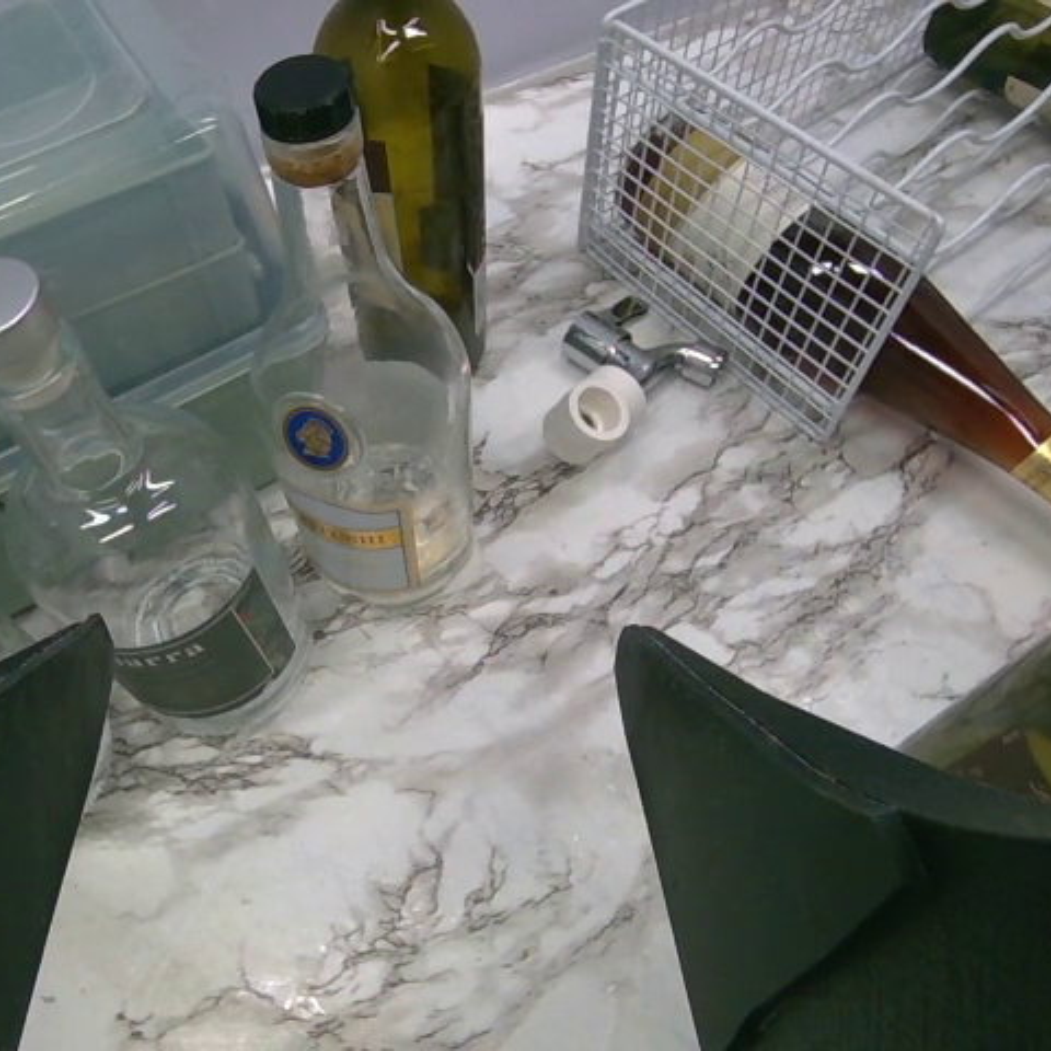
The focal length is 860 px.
Assuming the camera doesn't move, which way should the black cap at <303, 97> be pushed sideways so it sits in the horizontal centre of the image?
Right

Robot gripper fingers open to 1.1 cm: is the black cap at <303, 97> too wide to fit between them?
Yep

Thinking about the black cap at <303, 97>, would the olive-green wine bottle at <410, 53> need to go farther away from the camera or closer to the camera to end up in the same spot?
Closer

